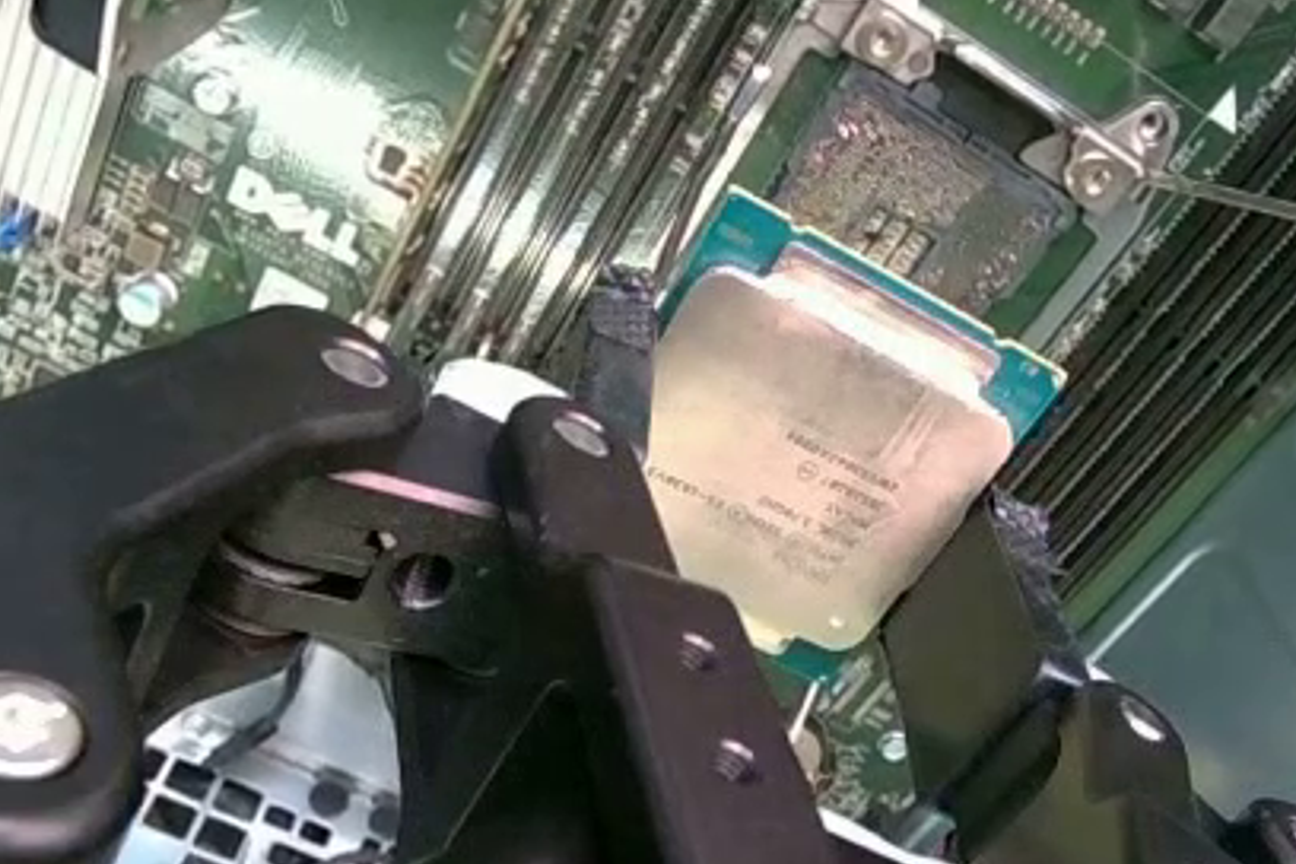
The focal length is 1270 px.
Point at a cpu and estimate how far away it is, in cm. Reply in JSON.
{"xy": [843, 411], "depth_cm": 14.2}
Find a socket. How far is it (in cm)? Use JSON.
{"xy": [941, 169], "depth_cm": 23.0}
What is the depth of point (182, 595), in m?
0.092
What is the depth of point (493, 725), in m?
0.095
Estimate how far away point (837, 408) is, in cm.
14.2
